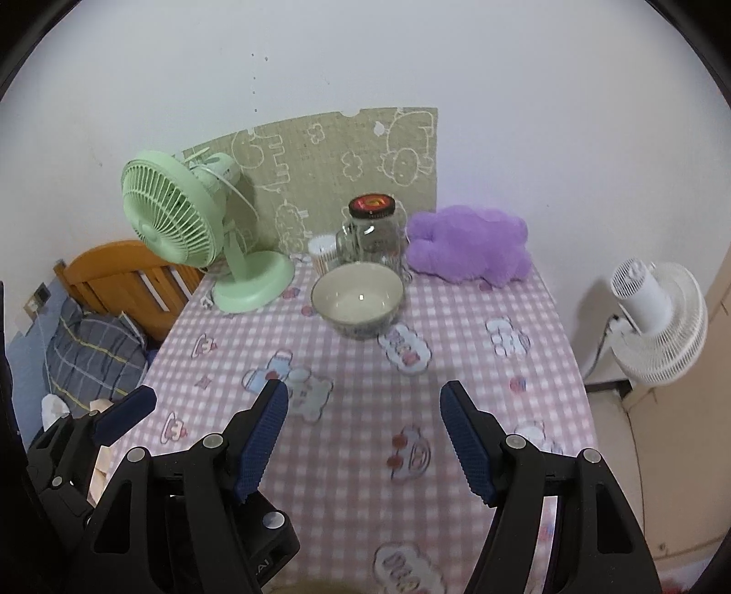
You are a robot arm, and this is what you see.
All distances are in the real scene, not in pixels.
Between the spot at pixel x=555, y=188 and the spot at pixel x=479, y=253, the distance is 22.6 cm.
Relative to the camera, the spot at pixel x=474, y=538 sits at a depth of 20.6 cm.
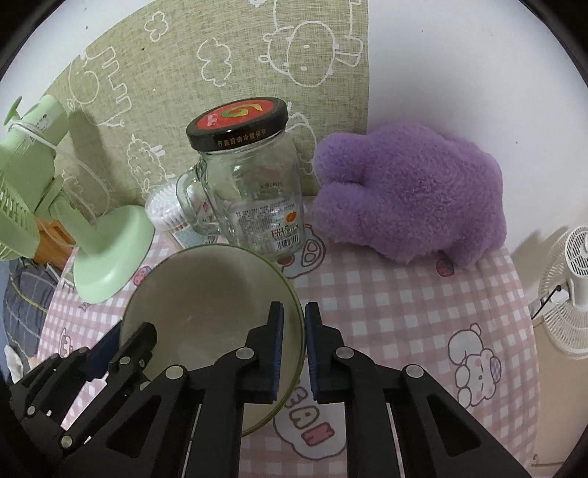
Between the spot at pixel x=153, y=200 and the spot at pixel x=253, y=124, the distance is 14.8 cm.
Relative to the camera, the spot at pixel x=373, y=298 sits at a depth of 19.2 cm.
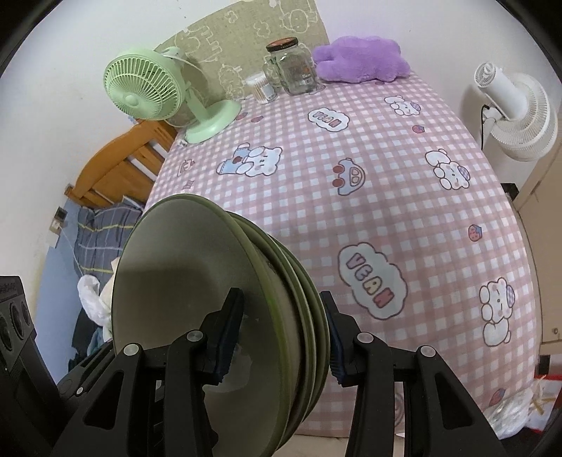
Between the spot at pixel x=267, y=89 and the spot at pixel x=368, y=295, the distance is 48.3 cm.
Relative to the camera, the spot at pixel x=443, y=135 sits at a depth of 25.3 cm.
